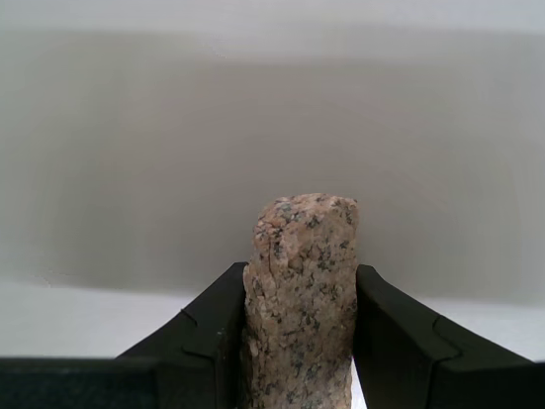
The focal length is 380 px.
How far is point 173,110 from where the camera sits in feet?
0.368

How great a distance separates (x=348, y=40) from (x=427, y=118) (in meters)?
0.032

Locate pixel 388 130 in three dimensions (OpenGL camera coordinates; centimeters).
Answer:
(3.3, 2.1, -11.1)

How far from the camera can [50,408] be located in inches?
1.38

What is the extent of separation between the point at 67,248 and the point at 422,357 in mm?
102

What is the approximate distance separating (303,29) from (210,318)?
84mm

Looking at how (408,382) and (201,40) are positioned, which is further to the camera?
(201,40)

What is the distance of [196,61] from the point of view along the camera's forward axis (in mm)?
111

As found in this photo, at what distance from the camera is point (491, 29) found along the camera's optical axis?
10.8cm

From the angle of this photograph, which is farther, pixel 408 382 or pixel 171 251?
pixel 171 251

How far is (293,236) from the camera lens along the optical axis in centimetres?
7.7

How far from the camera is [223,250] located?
114 mm

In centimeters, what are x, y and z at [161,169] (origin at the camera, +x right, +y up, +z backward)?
(-3.3, 1.0, -11.3)

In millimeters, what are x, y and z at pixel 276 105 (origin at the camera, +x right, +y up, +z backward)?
(1, 29, -112)

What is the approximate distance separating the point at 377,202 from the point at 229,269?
0.047 meters

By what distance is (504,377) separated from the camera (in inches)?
1.70

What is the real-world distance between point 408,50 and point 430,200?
43 mm

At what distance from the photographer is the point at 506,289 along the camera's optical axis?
0.366 feet

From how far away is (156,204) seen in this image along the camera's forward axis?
113 mm

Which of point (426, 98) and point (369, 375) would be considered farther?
point (426, 98)

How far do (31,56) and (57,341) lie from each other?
3.38 inches
